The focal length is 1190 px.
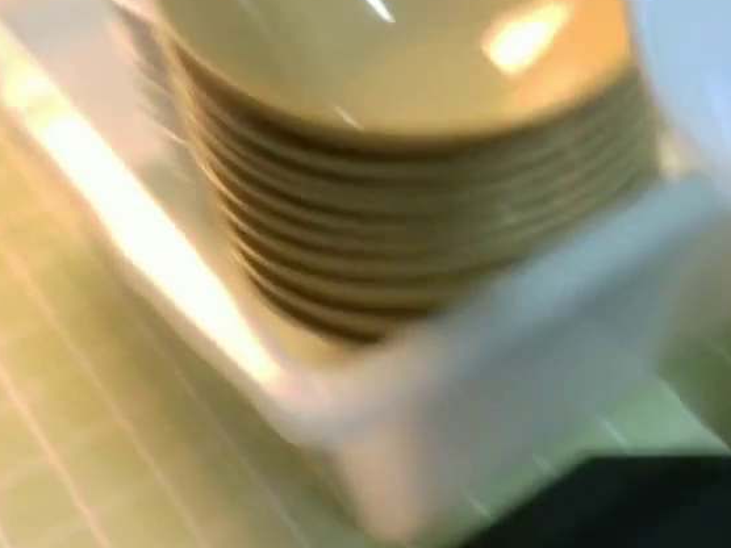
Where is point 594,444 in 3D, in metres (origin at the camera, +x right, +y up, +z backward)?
(0.115, -0.086, -0.590)

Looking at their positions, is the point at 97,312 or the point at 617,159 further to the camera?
the point at 97,312

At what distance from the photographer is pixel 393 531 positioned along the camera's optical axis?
563 mm

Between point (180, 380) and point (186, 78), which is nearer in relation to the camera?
point (186, 78)

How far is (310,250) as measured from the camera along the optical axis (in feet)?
1.714

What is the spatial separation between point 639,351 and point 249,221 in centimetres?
20.0

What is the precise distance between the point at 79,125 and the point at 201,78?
13.7 cm

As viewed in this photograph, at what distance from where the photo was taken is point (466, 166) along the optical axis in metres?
0.477

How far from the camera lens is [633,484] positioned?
0.540 metres

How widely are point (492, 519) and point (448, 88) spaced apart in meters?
0.195

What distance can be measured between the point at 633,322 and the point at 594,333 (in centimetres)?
2.8

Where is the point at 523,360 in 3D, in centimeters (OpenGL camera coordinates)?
(6.9, -3.8, -51.4)

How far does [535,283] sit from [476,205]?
0.140 ft

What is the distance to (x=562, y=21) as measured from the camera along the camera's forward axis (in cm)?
51.7

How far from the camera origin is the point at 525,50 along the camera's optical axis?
1.683 ft

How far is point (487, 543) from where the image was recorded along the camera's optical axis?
528mm

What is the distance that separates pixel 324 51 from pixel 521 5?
0.091 meters

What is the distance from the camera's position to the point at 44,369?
0.691 meters

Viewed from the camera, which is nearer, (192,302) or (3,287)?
(192,302)

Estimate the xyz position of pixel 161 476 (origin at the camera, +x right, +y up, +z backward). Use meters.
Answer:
(-0.105, -0.105, -0.623)

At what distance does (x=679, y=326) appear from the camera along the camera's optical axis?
0.584 m
